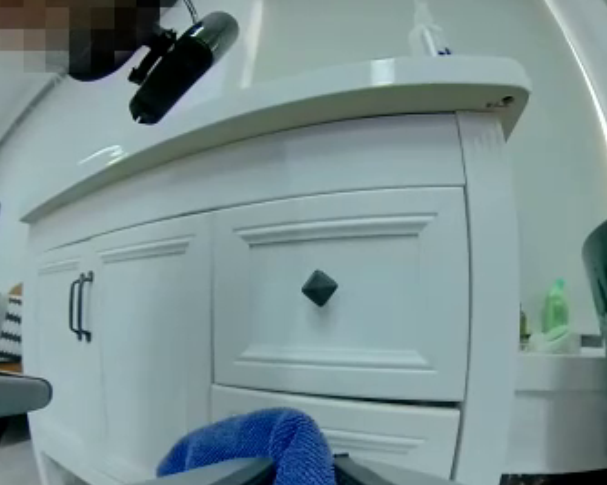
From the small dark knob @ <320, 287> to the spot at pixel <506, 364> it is 20 centimeters.
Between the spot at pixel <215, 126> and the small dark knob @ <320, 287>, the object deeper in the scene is the spot at pixel <215, 126>.
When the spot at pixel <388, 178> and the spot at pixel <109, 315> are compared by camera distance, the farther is the spot at pixel <109, 315>.
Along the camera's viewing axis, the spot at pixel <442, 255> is 26 centimeters out.
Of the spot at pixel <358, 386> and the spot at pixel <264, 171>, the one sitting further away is the spot at pixel <264, 171>.
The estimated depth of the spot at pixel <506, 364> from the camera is 21 centimeters.
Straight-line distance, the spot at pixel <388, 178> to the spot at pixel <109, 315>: 46 centimeters.
